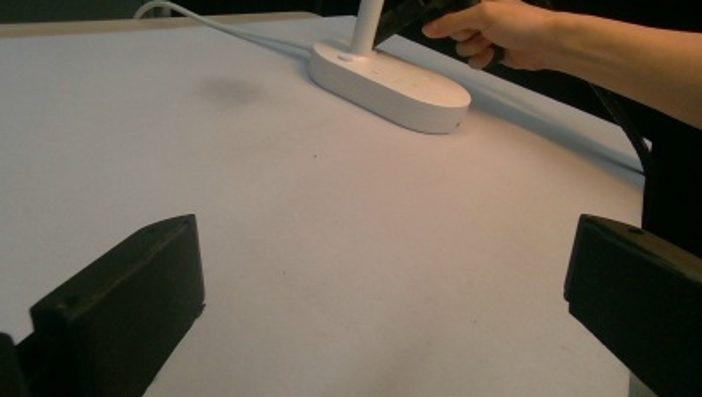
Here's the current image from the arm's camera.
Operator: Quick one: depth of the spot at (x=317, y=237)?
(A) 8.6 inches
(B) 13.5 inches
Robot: (A) 8.6 inches
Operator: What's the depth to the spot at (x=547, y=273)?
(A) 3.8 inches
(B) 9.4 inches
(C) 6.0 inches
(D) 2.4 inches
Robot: (B) 9.4 inches
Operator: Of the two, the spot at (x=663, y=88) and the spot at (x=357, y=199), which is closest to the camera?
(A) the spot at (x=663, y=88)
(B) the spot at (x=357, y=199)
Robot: (B) the spot at (x=357, y=199)
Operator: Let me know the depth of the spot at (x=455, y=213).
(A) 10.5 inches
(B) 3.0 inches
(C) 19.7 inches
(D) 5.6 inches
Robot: (A) 10.5 inches
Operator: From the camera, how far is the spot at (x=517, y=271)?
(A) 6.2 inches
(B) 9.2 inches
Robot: (B) 9.2 inches
